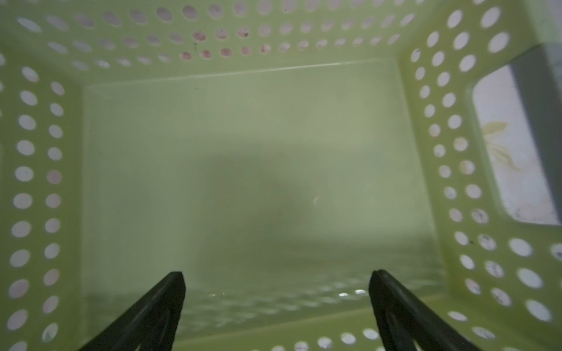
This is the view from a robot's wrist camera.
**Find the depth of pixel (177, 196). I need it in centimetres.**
15.4 cm

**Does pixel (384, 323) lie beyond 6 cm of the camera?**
yes

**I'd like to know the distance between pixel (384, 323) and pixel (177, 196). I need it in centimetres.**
14.9 cm

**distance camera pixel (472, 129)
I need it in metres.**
0.129 m

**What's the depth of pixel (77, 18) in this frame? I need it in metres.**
0.110 m

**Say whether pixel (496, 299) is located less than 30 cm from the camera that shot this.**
yes

